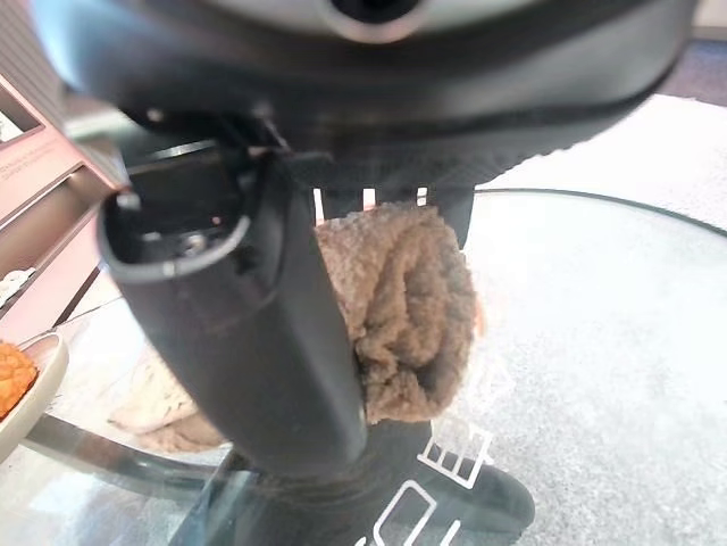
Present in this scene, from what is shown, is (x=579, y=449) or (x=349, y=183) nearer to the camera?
(x=349, y=183)

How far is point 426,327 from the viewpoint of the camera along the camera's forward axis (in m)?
0.081

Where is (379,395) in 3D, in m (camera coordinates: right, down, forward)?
(0.004, 0.026, 0.080)

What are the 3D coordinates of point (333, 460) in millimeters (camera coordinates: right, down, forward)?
(-6, 41, 79)

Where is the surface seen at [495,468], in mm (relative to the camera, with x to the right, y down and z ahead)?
(49, 67, 124)

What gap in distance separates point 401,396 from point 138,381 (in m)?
0.093

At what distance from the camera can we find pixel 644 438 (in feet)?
0.375

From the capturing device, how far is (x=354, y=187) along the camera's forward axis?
7.0 cm

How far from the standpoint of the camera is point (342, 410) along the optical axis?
0.072 meters

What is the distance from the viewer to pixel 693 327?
133 mm

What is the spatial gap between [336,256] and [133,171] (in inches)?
1.64

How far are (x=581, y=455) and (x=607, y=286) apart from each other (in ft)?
0.271

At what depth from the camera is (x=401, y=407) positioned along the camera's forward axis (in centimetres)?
8.2

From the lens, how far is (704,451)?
0.106 metres

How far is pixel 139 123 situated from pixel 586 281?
0.606 ft

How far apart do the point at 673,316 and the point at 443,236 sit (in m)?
0.124

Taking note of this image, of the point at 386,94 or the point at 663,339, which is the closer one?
the point at 386,94

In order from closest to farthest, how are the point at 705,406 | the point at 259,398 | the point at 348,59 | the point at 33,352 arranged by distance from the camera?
the point at 348,59 → the point at 259,398 → the point at 705,406 → the point at 33,352

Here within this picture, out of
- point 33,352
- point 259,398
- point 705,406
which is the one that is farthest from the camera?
point 33,352

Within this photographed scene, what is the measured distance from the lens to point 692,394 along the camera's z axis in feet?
0.386

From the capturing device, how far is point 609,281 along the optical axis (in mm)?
162

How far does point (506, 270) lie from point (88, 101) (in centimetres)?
18.4

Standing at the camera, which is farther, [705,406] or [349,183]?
[705,406]
